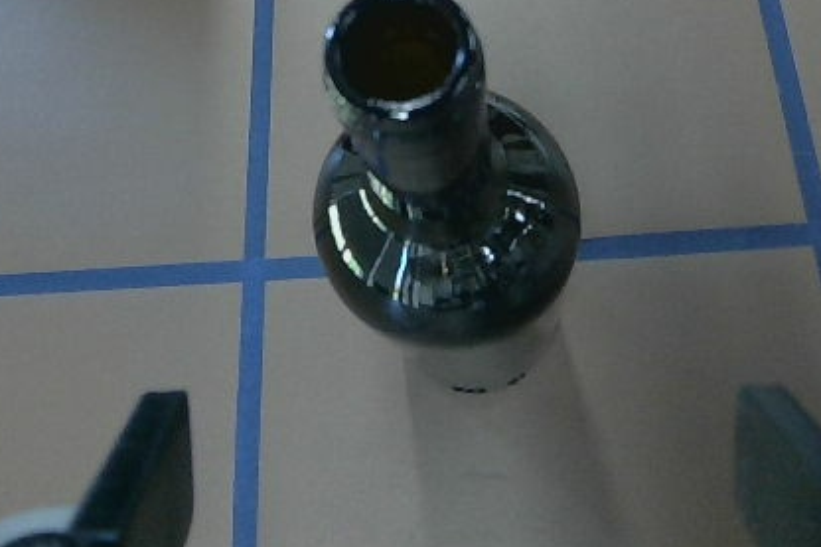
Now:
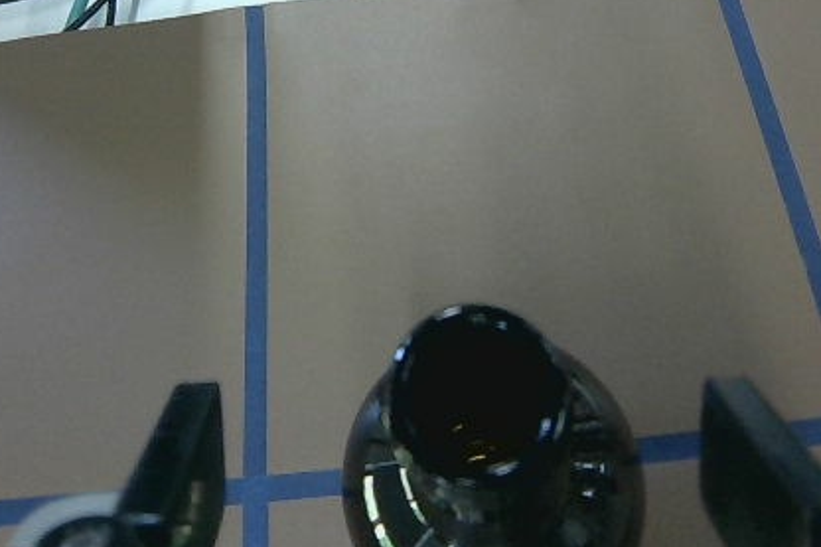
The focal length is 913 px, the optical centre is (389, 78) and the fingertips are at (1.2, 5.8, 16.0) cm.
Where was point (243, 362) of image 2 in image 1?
[246, 161]
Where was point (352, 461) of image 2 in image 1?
[320, 200]
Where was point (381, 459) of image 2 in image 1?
[344, 189]
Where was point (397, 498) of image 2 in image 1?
[360, 218]
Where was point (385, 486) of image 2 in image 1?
[349, 212]
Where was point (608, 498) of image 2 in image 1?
[544, 234]
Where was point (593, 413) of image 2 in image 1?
[543, 161]
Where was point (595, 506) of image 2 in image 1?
[530, 235]
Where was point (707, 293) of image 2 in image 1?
[681, 112]
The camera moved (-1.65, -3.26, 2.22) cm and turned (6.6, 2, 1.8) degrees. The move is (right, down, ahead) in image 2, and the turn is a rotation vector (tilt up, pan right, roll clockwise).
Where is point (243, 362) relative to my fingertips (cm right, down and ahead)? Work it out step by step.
Match in image 1: (246, 161)
Lens distortion: small
With the camera's turn undone = (246, 161) rotated by (-6.6, -2, -1.8) degrees = (215, 275)
Parallax in y = 275 - 362 = -87 px
Pixels from centre = 275 - 78 = 197 px
Depth = (focal length * move down - pixels from centre * move ahead) / parallax = (913 * (-3.26) - 197 * 2.22) / (-87) = (-2976.38 - 437.34) / (-87) = -3413.72 / (-87) = 39.2 cm
Right of the camera = (x - centre x) * depth / focal length = (243 - 389) * 39.2 / 913 = -6.3 cm
Down from the camera = (y - centre y) * depth / focal length = (362 - 78) * 39.2 / 913 = 12.2 cm
Offset = (right, down, depth) - fingertips = (-6.3, 12.2, 39.2) - (1.2, 5.8, 16.0) = (-7.5, 6.4, 23.2) cm
Between the fingers? no
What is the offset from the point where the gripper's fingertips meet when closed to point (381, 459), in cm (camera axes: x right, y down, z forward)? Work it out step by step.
Match in image 1: (344, 189)
Lens distortion: small
With the camera's turn undone = (344, 189) rotated by (-6.6, -2, -1.8) degrees = (316, 300)
Parallax in y = 300 - 459 = -159 px
Pixels from centre = 300 - 78 = 222 px
Depth = (focal length * move down - pixels from centre * move ahead) / parallax = (913 * (-3.26) - 222 * 2.22) / (-159) = (-2976.38 - 492.84) / (-159) = -3469.22 / (-159) = 21.8 cm
Right of the camera = (x - centre x) * depth / focal length = (381 - 389) * 21.8 / 913 = -0.2 cm
Down from the camera = (y - centre y) * depth / focal length = (459 - 78) * 21.8 / 913 = 9.1 cm
Offset = (right, down, depth) - fingertips = (-0.2, 9.1, 21.8) - (1.2, 5.8, 16.0) = (-1.4, 3.3, 5.8) cm
Between the fingers? no
